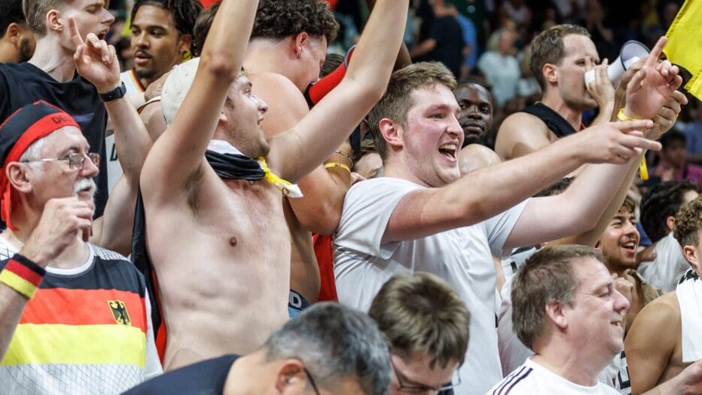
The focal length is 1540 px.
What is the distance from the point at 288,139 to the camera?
15.7 feet

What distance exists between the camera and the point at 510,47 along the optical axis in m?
15.7

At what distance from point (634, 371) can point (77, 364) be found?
2.49m

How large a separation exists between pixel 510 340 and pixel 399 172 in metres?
0.90

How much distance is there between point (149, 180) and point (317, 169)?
972 millimetres

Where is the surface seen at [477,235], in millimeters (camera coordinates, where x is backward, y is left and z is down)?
(-5243, -431, 130)

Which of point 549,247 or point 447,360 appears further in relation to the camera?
point 549,247

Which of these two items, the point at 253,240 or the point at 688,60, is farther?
the point at 688,60

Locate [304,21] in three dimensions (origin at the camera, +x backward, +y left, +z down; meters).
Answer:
(-5.42, 0.16, -0.62)

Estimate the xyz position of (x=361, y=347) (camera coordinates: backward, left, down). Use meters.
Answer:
(-3.21, -0.02, 0.31)

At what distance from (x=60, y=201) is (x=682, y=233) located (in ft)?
9.91

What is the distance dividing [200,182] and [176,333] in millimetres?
433

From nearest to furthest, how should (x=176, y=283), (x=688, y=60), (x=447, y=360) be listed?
1. (x=447, y=360)
2. (x=176, y=283)
3. (x=688, y=60)

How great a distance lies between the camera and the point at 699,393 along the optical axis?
547 cm

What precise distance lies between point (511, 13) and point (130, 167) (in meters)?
12.4

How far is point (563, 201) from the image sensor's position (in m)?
5.30

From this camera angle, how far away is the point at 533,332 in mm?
4752

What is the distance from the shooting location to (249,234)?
444 centimetres

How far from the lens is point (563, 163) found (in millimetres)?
4526

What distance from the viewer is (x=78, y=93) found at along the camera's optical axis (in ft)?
20.0

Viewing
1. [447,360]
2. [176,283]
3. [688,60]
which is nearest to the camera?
[447,360]

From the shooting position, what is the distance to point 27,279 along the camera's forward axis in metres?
3.94

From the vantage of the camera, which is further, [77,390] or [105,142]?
[105,142]
